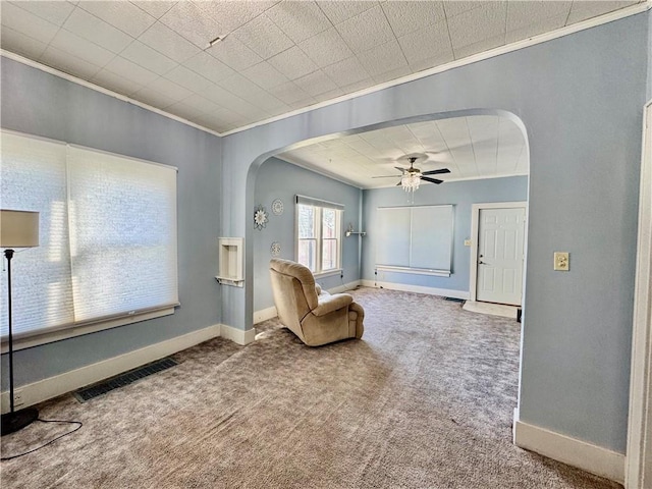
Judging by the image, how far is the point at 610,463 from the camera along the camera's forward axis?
61.8 inches

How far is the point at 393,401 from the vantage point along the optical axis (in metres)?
2.26

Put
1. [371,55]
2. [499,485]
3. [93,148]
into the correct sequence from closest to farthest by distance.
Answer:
[499,485]
[371,55]
[93,148]

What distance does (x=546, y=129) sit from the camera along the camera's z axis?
1.72 metres

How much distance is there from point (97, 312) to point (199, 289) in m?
1.05

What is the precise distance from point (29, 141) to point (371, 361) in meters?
3.62

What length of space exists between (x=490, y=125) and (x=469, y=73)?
4.75 ft

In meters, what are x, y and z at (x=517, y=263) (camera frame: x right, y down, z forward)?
(3.89, 0.38, 5.45)

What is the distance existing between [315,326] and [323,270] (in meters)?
2.73

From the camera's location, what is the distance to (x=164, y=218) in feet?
9.71

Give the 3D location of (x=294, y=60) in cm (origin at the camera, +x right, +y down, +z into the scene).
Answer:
(-24, -140, 204)

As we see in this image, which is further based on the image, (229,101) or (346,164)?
(346,164)

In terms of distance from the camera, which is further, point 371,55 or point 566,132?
point 371,55

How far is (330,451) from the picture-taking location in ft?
5.64

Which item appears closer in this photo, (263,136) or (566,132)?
(566,132)

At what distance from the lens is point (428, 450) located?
5.72ft

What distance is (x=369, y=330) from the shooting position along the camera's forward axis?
13.1 ft

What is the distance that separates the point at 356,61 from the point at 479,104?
962 millimetres

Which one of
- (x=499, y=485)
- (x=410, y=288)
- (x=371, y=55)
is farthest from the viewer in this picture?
(x=410, y=288)

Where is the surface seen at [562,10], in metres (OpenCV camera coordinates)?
(1.36, -1.34, 1.53)

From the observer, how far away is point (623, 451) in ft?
5.07

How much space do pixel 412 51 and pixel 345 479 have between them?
9.14 feet

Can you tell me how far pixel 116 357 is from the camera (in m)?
2.62
